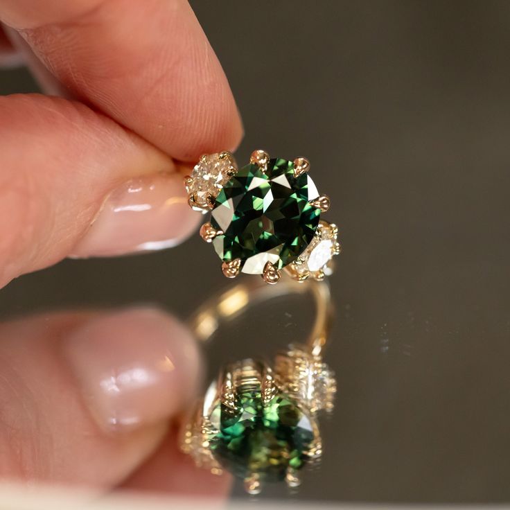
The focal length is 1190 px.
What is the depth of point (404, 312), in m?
0.108
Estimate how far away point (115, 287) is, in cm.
11.5
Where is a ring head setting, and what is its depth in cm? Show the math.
Position in the image: (262, 216)
Opposite edges: (195, 166), (329, 267)
Size in pixels = sqrt((329 - 195)**2 + (267 - 166)**2) = 168 px
Physical size ~ 1.5 cm
Distance from the camera = focal length * physical size / size in pixels = 1190 * 1.5 / 168 = 10.6 cm
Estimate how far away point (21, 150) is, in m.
0.099
